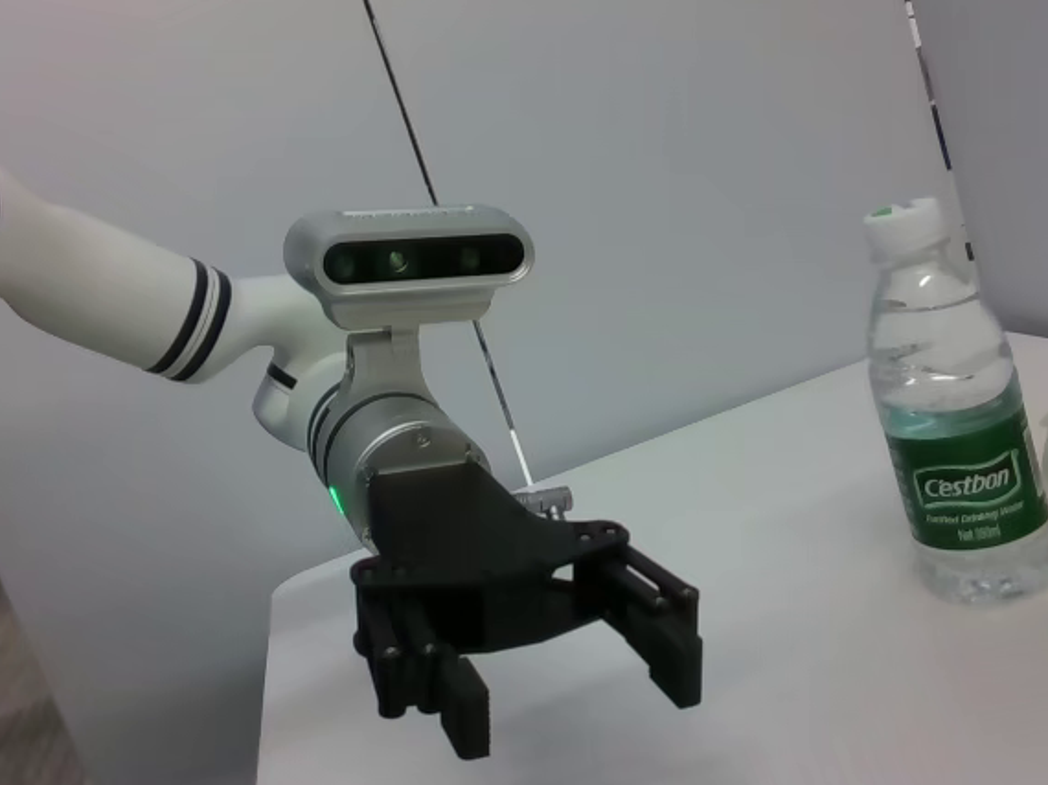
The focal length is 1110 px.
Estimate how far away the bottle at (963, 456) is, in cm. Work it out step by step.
Physical span ≈ 18.0 cm
Edges: (898, 206), (1001, 600)
Span in pixels = √((1001 − 898)² + (600 − 206)²) = 407 px
Distance = focal length × physical span / span in pixels = 1110 × 18.0 / 407 = 49.1 cm
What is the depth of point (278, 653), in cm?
71.6
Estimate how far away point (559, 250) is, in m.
0.877
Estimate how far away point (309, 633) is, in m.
0.730
